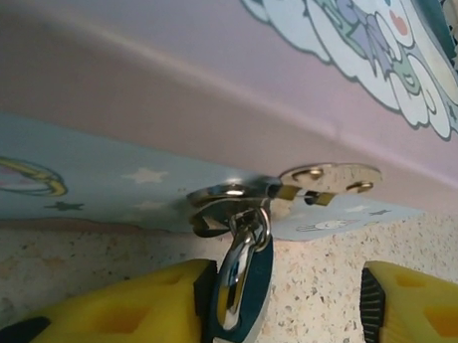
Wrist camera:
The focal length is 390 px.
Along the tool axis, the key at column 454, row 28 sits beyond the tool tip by 52 mm.
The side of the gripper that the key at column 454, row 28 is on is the right.
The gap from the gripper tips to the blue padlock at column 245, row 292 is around 19 mm.
